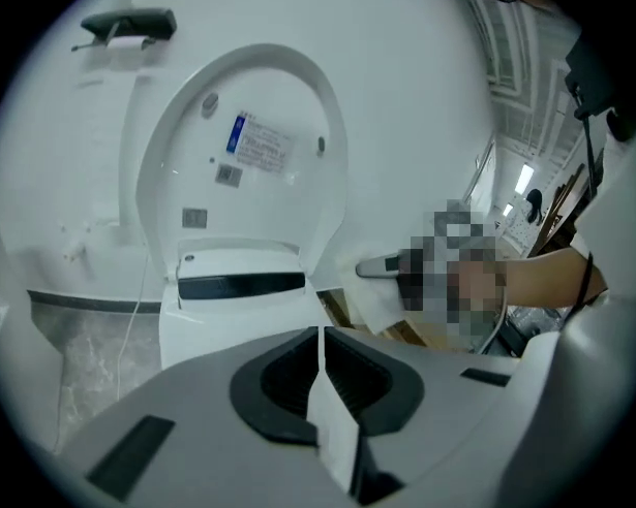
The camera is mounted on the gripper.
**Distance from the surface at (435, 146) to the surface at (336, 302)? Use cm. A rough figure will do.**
125 cm

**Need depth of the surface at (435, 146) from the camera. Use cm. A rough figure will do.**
75 cm

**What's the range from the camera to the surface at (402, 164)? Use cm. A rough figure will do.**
71 cm

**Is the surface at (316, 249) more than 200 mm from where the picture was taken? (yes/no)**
yes

